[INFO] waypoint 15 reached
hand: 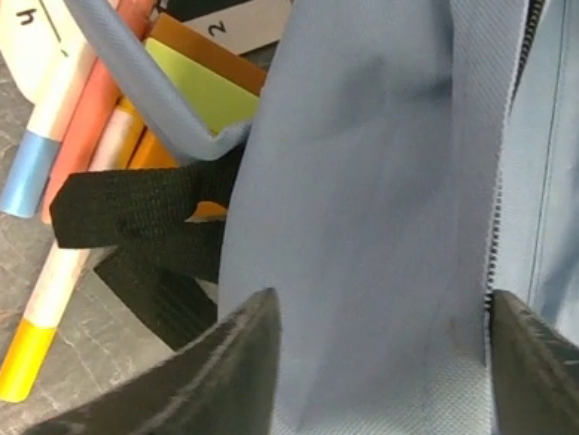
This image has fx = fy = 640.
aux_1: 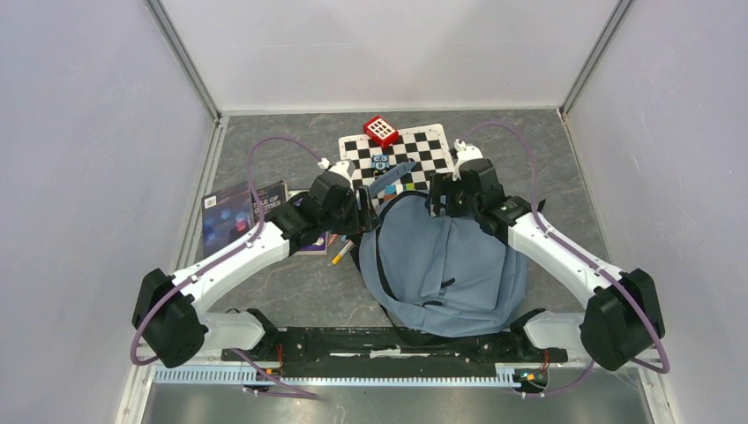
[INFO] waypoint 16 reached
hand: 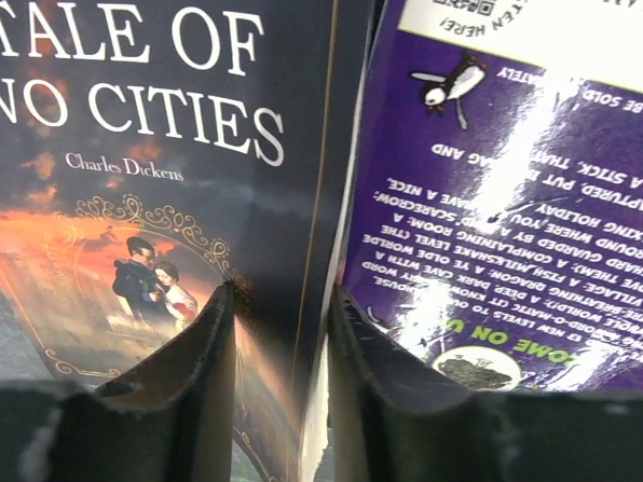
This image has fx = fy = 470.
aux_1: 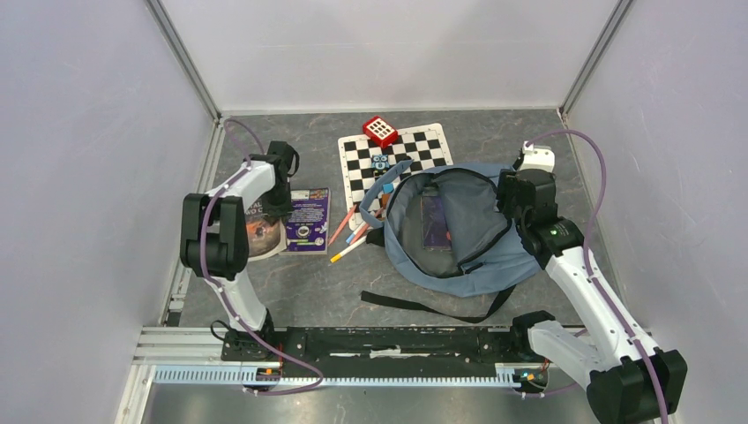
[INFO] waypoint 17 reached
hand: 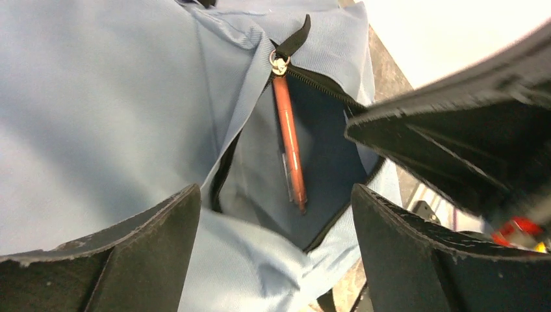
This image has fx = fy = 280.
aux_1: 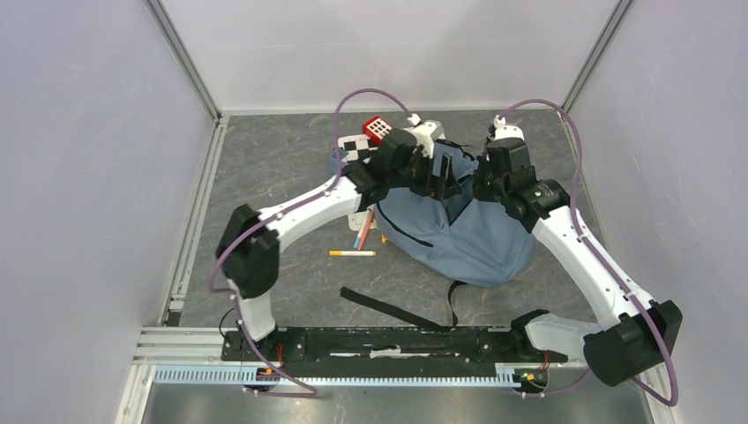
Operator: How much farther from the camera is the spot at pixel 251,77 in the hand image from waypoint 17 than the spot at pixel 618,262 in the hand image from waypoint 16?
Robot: 1.9 inches
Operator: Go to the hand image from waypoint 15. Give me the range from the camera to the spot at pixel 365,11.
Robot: 7.4 inches
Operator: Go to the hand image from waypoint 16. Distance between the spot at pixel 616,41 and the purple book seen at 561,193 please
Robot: 1.4 inches
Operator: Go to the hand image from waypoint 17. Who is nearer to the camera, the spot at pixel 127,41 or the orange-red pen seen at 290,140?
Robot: The spot at pixel 127,41
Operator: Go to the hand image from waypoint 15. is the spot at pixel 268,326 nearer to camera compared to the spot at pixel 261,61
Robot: Yes
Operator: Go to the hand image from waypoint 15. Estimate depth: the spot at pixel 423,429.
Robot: 6.2 inches
